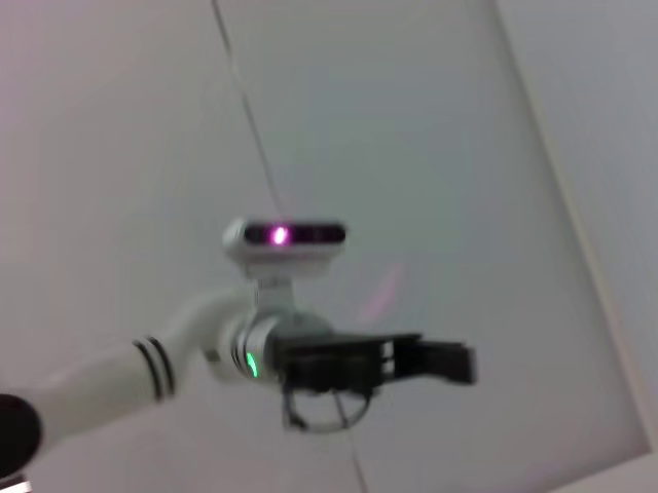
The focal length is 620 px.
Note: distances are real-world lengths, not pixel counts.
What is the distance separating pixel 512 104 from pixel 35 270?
646mm

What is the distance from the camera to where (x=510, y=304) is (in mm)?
831

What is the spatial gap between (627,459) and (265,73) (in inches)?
27.59

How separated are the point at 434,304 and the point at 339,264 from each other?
13.6 cm

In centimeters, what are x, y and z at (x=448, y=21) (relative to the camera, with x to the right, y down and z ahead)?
(15.1, -30.5, 84.1)

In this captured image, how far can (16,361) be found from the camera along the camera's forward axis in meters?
0.74

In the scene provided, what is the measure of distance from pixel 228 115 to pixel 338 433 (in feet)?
1.41

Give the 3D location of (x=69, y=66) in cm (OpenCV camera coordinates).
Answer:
(-32.9, -22.5, 77.5)

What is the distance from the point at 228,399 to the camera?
2.538 feet

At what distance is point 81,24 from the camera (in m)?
0.78

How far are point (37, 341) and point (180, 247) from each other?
19.9 centimetres

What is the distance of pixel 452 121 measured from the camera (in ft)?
2.74

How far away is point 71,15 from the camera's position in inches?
30.62

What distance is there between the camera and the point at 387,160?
821mm

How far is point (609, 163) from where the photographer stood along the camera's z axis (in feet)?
2.58

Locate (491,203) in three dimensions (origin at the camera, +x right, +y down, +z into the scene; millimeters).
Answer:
(209, -59, 836)

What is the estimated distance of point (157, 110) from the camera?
2.577 feet

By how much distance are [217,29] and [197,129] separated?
0.13 m
